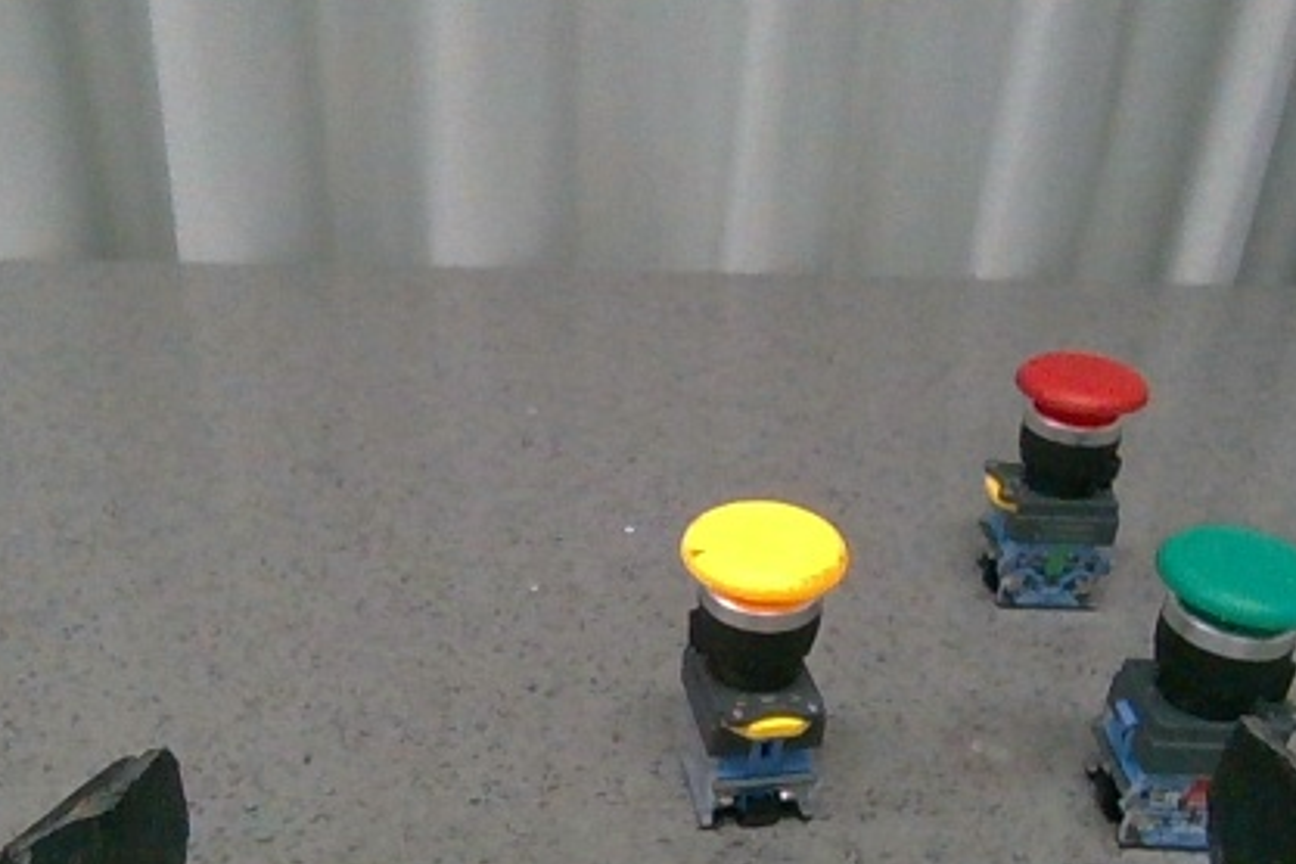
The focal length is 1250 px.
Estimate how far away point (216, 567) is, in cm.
41.9
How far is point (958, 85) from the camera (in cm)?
65.5
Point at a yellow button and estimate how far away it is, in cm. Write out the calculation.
Location: (759, 554)
Opposite edges: (682, 554), (846, 554)
Span in the image = 846 − 682 = 164 px
Actual span ≈ 3.8 cm
Distance = focal length × actual span ÷ span in the image = 1250 × 3.8 ÷ 164 = 29.0 cm
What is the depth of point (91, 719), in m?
0.347
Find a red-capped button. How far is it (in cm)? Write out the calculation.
Location: (1076, 390)
Opposite edges: (1020, 390), (1145, 390)
Span in the image = 1145 − 1020 = 125 px
Actual span ≈ 3.6 cm
Distance = focal length × actual span ÷ span in the image = 1250 × 3.6 ÷ 125 = 36.0 cm
